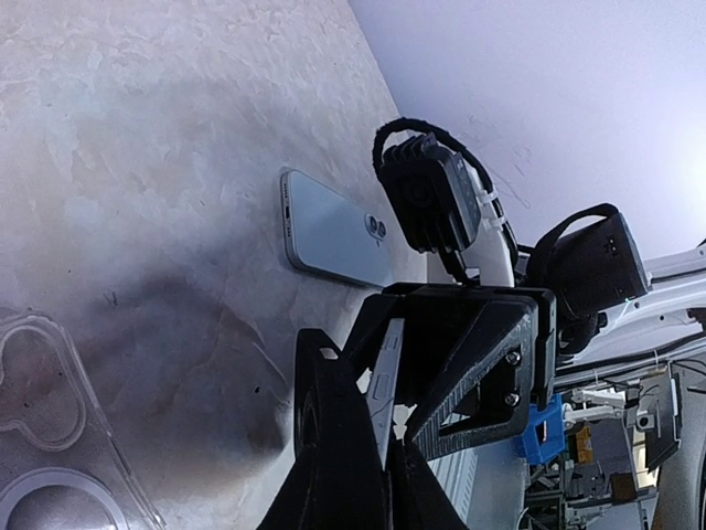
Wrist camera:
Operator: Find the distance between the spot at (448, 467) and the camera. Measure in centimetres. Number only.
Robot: 39.1
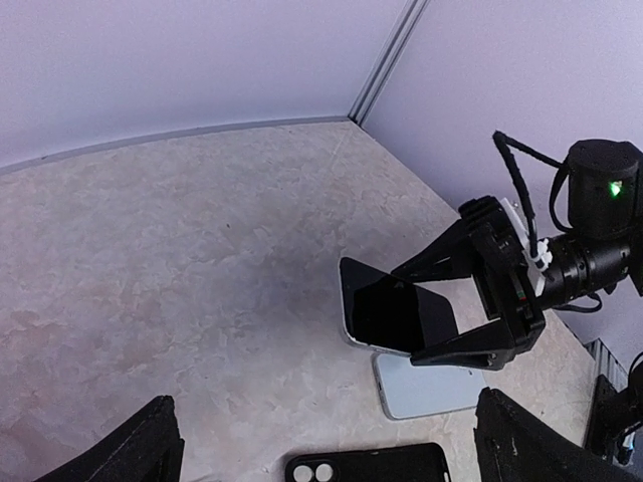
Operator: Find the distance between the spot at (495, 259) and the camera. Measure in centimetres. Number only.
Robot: 19.9
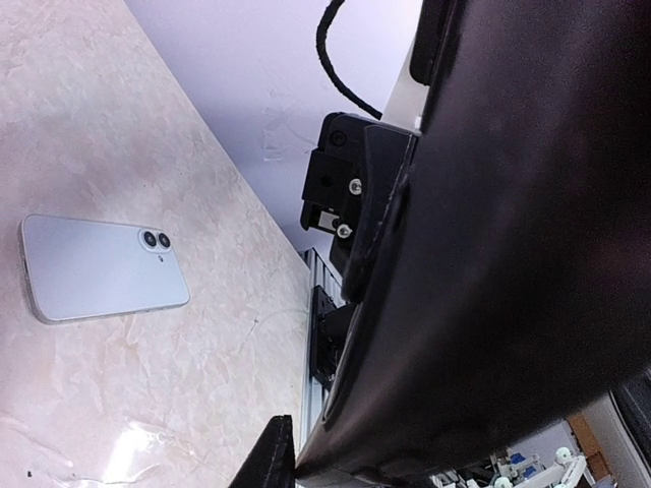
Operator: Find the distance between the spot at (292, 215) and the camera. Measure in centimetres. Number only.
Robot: 67.5
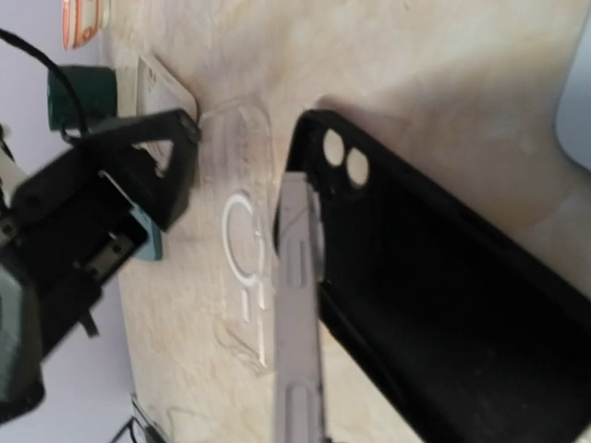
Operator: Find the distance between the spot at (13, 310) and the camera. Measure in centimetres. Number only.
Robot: 13.6
